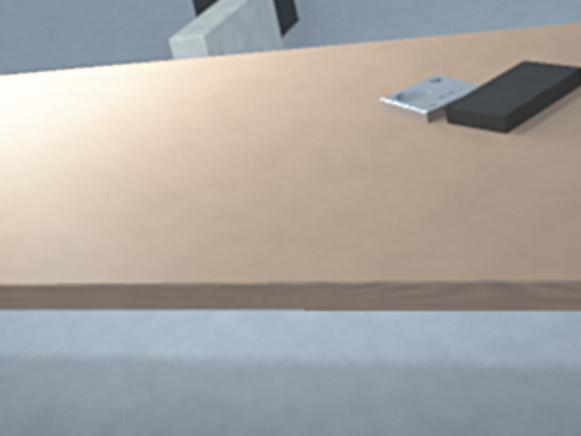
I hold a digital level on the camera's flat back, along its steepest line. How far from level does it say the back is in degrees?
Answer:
about 64 degrees
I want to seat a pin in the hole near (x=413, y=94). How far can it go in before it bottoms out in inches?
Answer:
about 0.2 in
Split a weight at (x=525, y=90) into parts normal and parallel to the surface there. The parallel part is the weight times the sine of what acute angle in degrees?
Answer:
about 1 degree
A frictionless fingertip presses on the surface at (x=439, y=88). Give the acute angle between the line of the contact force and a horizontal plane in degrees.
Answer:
about 89 degrees
